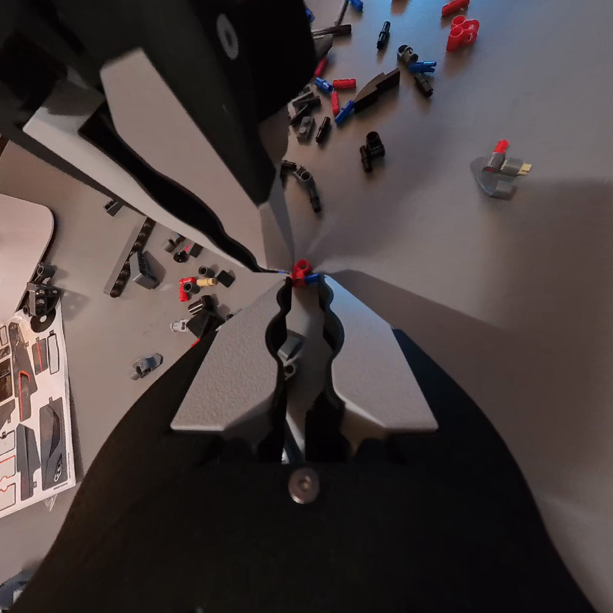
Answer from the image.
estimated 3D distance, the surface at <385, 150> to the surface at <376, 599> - 18.1 cm.
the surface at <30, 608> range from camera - 3.9 cm.
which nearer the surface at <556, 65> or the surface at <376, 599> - The surface at <376, 599>.
